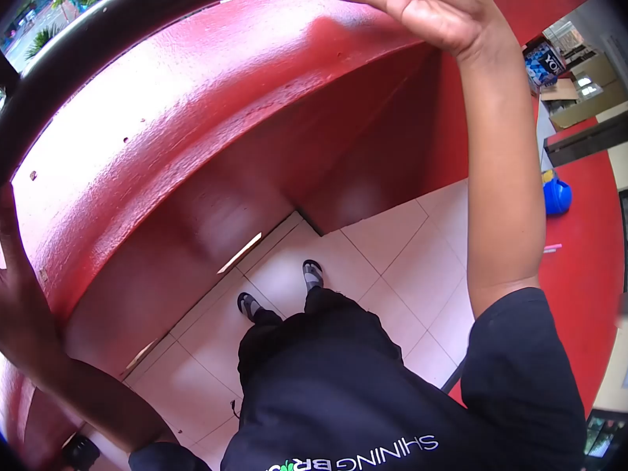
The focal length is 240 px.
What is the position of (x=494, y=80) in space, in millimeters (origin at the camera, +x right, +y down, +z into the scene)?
(129, -110, 109)

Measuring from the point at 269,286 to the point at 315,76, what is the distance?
1.229 m

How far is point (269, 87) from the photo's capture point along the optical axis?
0.155 meters

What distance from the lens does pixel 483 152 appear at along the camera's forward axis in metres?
0.151

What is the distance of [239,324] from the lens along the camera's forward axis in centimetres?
125.5

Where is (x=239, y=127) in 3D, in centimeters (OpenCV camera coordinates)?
(-5.0, -7.2, 14.5)

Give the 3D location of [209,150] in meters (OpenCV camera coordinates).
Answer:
(-0.067, -0.054, 0.138)

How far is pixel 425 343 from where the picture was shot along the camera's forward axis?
1.448 m

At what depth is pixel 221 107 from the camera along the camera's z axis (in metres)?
0.144

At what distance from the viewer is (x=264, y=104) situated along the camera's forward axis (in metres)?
0.152

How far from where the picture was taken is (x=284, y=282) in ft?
4.340

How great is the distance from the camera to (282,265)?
1354mm

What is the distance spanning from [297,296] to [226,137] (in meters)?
1.241

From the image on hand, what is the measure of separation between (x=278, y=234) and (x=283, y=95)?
1214 millimetres

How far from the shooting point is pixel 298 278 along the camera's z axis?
1346 mm
